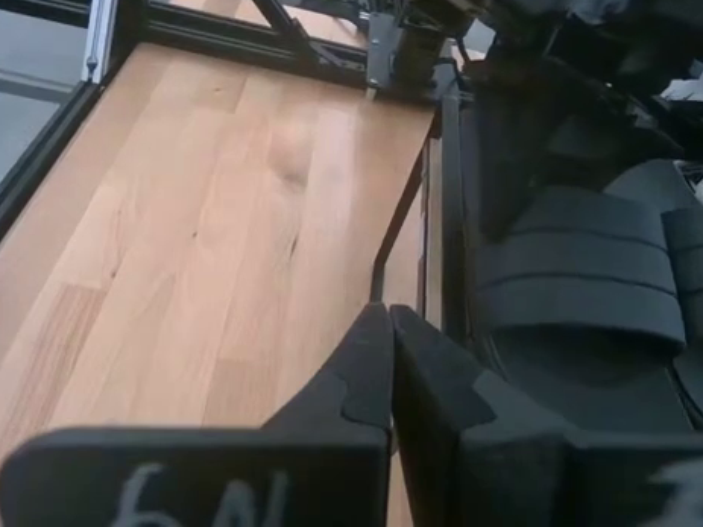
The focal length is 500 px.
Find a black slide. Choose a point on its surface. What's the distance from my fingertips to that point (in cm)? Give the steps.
Where the fingertips would meet: pixel (390, 335), depth ≈ 10.9 cm
Black slide: pixel (579, 315), depth ≈ 20.3 cm
Ahead = object depth - fingertip depth = 20.3 - 10.9 = 9.4 cm
Right of the fingertips ≈ 8.7 cm
Down from the fingertips ≈ 0.8 cm
Distance = √(ahead² + right² + down²) = √(9.4² + 8.7² + 0.8²) = 12.8 cm
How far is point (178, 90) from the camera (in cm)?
55.8
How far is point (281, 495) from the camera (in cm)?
3.5
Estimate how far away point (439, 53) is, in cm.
60.8
